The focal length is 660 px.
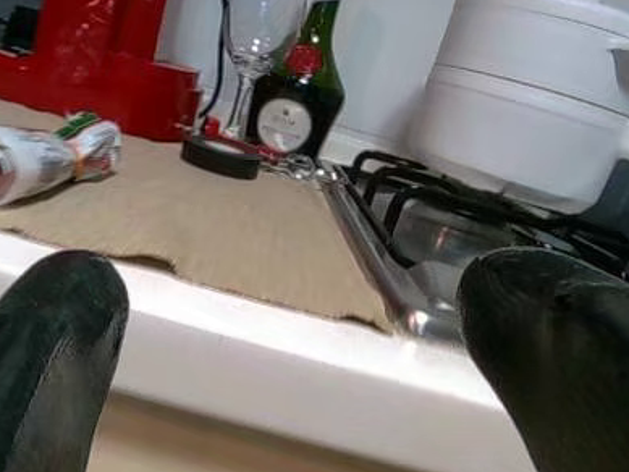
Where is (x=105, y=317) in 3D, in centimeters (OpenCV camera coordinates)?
(-2.9, 1.2, 9.0)

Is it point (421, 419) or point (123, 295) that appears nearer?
point (123, 295)

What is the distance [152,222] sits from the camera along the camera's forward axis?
0.35 m

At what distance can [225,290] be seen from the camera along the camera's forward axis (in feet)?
0.94

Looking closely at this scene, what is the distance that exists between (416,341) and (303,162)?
1.344 ft

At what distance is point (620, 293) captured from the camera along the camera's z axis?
3.13 inches

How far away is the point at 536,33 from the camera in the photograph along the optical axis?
57.6cm

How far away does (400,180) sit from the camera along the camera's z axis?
23.45 inches

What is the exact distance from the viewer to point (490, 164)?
23.60 inches

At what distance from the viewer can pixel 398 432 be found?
0.868ft

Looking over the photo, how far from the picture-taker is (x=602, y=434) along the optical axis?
0.251ft

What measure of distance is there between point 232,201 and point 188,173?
0.07 m

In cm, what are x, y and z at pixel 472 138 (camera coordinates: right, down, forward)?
(14.0, -8.8, 60.4)

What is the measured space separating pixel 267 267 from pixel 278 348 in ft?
0.29

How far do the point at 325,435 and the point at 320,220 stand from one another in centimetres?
25.1

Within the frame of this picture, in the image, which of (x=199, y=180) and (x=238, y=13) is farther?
(x=238, y=13)

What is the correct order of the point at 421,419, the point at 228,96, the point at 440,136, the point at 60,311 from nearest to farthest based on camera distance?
the point at 60,311 < the point at 421,419 < the point at 440,136 < the point at 228,96

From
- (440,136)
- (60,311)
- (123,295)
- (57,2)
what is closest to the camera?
(60,311)

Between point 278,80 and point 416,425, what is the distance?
48.7 cm

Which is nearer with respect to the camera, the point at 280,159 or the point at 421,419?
the point at 421,419

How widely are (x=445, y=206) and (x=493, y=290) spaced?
0.42 m

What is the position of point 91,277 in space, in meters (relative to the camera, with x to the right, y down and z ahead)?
(-0.032, 0.006, 0.090)

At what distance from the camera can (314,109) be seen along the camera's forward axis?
695 millimetres
